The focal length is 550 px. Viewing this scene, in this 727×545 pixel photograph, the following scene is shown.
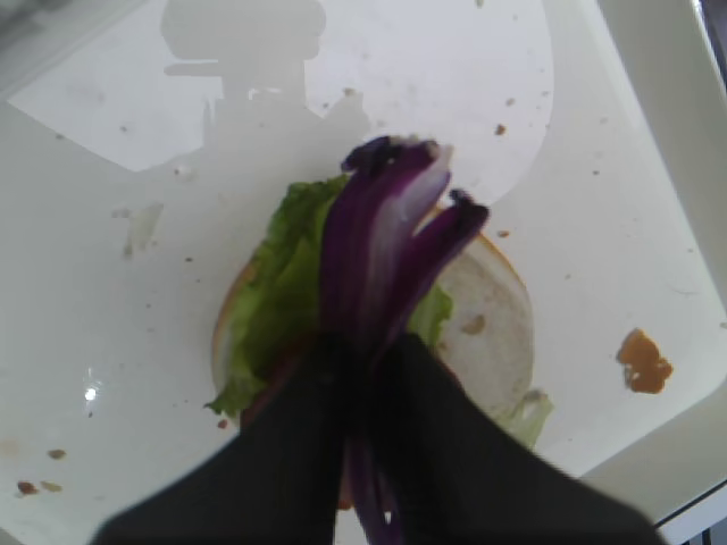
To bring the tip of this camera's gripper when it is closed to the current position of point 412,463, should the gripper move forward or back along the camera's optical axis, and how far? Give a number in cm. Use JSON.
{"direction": "back", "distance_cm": 3.7}

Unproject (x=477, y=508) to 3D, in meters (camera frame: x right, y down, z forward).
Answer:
(0.012, 0.027, 0.058)

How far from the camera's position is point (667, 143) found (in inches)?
6.49

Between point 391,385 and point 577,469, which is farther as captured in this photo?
point 577,469

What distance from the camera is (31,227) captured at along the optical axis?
0.144 meters

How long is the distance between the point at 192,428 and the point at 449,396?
112 millimetres

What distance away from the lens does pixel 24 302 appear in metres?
0.150

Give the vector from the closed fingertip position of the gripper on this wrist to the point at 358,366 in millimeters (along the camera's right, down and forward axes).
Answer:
(-2, -3, -7)

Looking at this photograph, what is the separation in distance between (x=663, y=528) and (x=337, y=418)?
0.647 feet

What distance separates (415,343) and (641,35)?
0.107m

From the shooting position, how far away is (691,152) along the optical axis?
163mm

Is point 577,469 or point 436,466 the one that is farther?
point 577,469

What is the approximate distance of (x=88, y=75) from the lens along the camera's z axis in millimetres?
134

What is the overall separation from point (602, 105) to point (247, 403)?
0.412 ft

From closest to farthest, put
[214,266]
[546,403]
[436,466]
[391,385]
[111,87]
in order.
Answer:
[436,466]
[391,385]
[111,87]
[214,266]
[546,403]

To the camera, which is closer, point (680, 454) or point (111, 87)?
point (111, 87)

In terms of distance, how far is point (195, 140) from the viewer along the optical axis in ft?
0.468

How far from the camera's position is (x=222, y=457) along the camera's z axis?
72mm

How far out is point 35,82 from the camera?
132 millimetres

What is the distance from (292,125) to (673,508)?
6.92 inches

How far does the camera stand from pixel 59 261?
0.148 metres

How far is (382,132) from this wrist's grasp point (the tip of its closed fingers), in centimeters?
6.6

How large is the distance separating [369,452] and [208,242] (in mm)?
71

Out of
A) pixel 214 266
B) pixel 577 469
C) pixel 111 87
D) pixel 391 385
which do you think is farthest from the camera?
pixel 577 469

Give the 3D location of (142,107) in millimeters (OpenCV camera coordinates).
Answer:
(-55, -34, 138)

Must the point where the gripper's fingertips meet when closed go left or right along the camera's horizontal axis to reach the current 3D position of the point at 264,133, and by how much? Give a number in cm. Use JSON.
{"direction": "left", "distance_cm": 2.7}

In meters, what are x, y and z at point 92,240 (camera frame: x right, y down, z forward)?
(-0.071, -0.002, 0.147)
